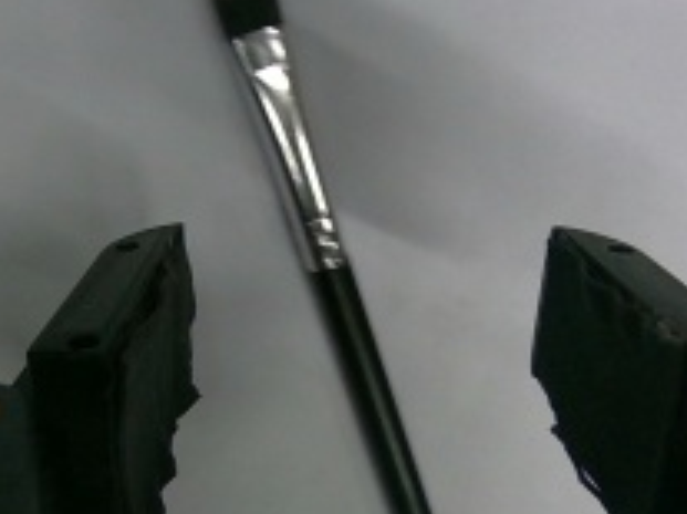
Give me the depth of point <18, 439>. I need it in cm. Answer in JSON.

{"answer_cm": 6.1}

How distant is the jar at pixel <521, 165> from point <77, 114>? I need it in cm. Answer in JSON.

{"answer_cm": null}

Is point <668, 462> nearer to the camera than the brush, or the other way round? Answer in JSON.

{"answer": "point <668, 462>"}

